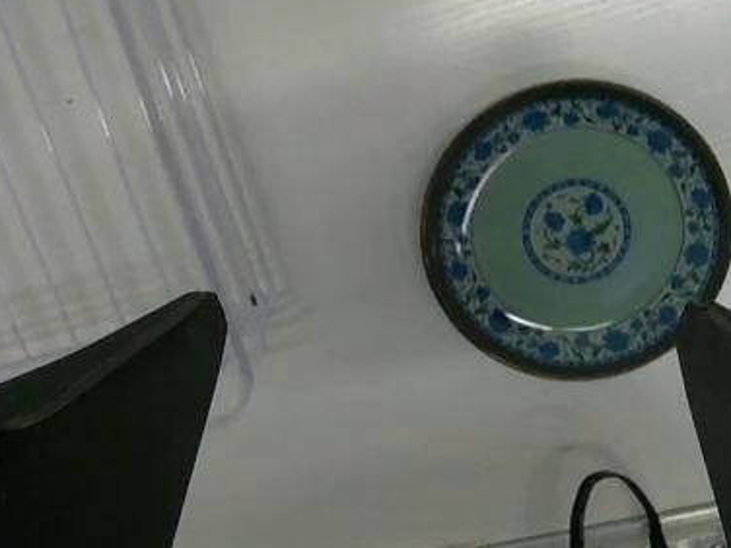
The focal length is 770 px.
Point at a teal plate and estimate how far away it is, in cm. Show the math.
Position in the image: (580, 208)
Edges: (577, 80), (577, 377)
Size in pixels = 377 - 80 = 297 px
Actual size: about 15.0 cm
Distance = focal length * actual size / size in pixels = 770 * 15.0 / 297 = 38.9 cm
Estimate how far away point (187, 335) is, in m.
0.132
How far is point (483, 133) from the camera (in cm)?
37.2
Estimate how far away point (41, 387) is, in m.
0.096
